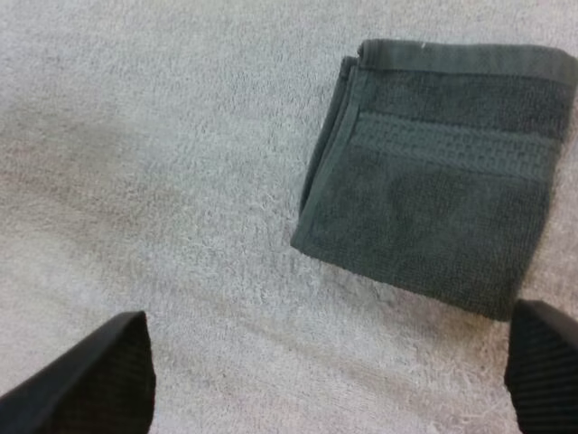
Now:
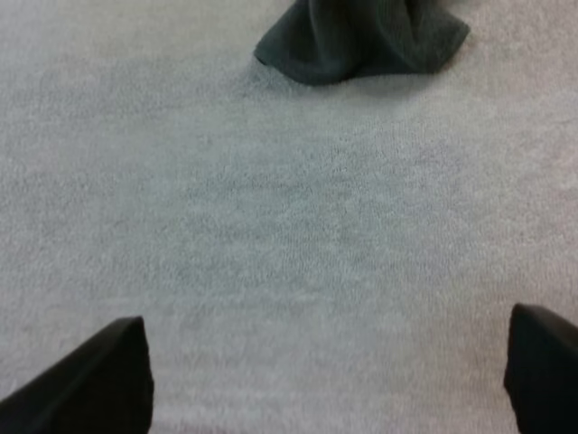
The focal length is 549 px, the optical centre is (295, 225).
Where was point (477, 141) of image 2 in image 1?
out of view
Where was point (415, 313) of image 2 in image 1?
out of view
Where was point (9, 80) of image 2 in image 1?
out of view
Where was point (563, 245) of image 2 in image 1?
out of view
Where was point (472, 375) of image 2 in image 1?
out of view
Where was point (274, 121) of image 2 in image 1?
out of view
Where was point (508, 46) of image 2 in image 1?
out of view
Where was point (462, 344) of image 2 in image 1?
out of view
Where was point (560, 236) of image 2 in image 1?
out of view
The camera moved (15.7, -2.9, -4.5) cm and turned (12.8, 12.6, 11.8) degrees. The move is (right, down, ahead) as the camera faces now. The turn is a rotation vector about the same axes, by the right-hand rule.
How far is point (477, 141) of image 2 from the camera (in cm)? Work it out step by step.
In image 1: out of view, so can't triangulate
Depth ≈ 39.1 cm
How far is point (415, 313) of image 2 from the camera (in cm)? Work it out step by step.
In image 1: out of view, so can't triangulate
Depth ≈ 36.2 cm
